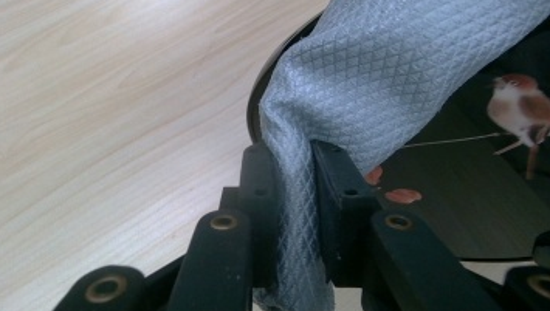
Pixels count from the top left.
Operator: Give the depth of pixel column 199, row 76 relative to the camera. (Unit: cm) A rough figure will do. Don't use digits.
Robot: Twenty-nine centimetres.
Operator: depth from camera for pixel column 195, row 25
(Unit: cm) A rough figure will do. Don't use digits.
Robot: Thirty-one centimetres.
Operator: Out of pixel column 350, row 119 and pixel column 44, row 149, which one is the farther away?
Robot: Pixel column 44, row 149.
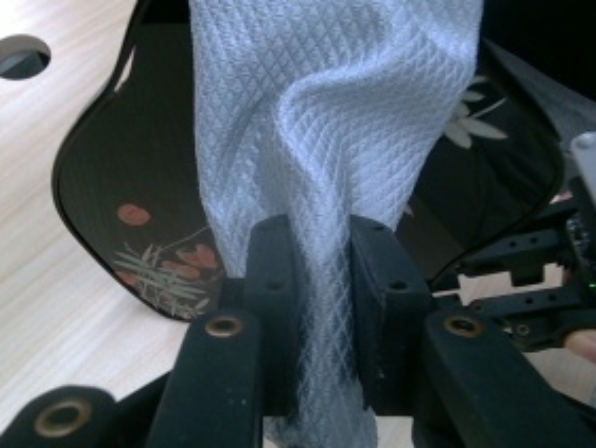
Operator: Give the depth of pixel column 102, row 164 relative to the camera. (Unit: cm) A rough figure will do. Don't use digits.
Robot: Seventeen centimetres.
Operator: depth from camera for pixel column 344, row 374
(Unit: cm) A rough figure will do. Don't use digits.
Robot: Nine centimetres.
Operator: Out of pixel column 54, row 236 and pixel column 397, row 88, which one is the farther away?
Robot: Pixel column 54, row 236.
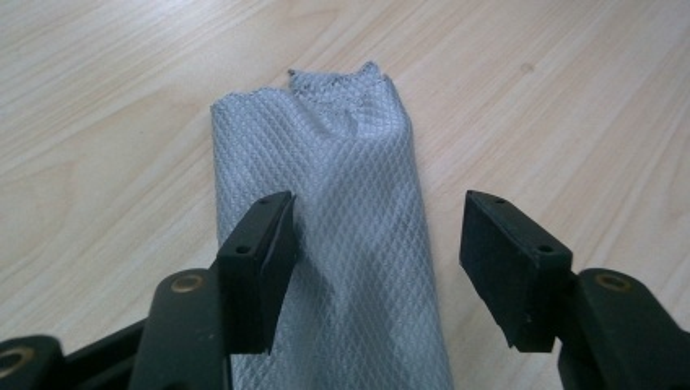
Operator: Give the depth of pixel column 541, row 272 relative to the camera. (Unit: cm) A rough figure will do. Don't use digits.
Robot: Seven centimetres.
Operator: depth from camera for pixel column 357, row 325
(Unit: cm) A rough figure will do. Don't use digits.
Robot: Nine centimetres.
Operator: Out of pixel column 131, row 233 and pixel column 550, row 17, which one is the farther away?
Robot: Pixel column 550, row 17.
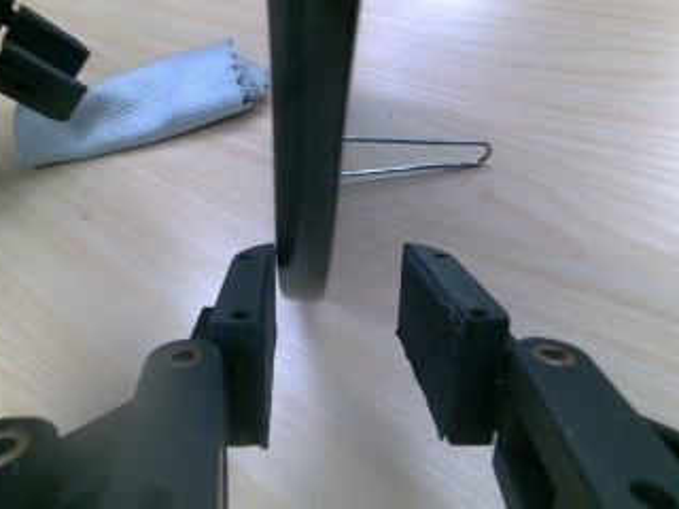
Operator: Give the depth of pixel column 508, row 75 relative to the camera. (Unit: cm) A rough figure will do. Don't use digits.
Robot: Twenty-five centimetres.
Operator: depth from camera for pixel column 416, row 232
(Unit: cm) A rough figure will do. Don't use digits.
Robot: Nineteen centimetres.
